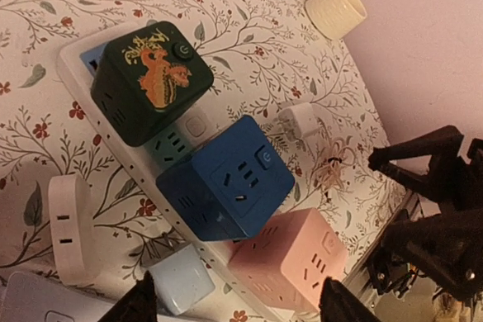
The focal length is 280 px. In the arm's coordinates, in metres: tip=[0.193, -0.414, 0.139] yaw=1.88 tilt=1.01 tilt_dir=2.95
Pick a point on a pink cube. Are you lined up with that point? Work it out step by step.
Pink cube: pixel (285, 263)
Where the gripper would land if lowered straight down: (134, 273)
Offset right in the image ≈ 0.066 m
Offset up in the image ≈ 0.010 m
Image right, in the arm's axes = (cos(yaw), sin(yaw)) = (cos(1.88), sin(1.88)) = (-0.304, 0.953)
Image up, in the arm's axes = (-sin(yaw), cos(yaw)) = (-0.953, -0.304)
Move = offset right · image right + offset up · image up = 0.066 · (-0.304, 0.953) + 0.010 · (-0.953, -0.304) = (-0.030, 0.060) m
Goal = tip + move = (0.193, -0.414) + (-0.030, 0.060) = (0.163, -0.354) m
Length of the move = √((-0.030)² + 0.060²) = 0.067 m
Lined up (within 0.02 m)? 0.067 ≥ 0.02, so no
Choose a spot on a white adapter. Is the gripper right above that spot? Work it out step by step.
White adapter: pixel (78, 262)
Where the gripper would land if lowered straight down: (134, 273)
Offset right in the image ≈ -0.049 m
Offset up in the image ≈ 0.005 m
Image right, in the arm's axes = (cos(yaw), sin(yaw)) = (cos(1.88), sin(1.88)) = (-0.304, 0.953)
Image up, in the arm's axes = (-sin(yaw), cos(yaw)) = (-0.953, -0.304)
Move = offset right · image right + offset up · image up = -0.049 · (-0.304, 0.953) + 0.005 · (-0.953, -0.304) = (0.010, -0.048) m
Goal = tip + move = (0.193, -0.414) + (0.010, -0.048) = (0.203, -0.462) m
Length of the move = √(0.010² + (-0.048)²) = 0.049 m
Lined up (within 0.02 m)? 0.049 ≥ 0.02, so no
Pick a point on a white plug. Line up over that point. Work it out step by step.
White plug: pixel (298, 119)
Where the gripper would land if lowered straight down: (134, 273)
Offset right in the image ≈ 0.159 m
Offset up in the image ≈ 0.169 m
Image right, in the arm's axes = (cos(yaw), sin(yaw)) = (cos(1.88), sin(1.88)) = (-0.304, 0.953)
Image up, in the arm's axes = (-sin(yaw), cos(yaw)) = (-0.953, -0.304)
Move = offset right · image right + offset up · image up = 0.159 · (-0.304, 0.953) + 0.169 · (-0.953, -0.304) = (-0.209, 0.100) m
Goal = tip + move = (0.193, -0.414) + (-0.209, 0.100) = (-0.016, -0.314) m
Length of the move = √((-0.209)² + 0.100²) = 0.232 m
Lined up before moving (within 0.02 m)? 0.232 ≥ 0.02, so no
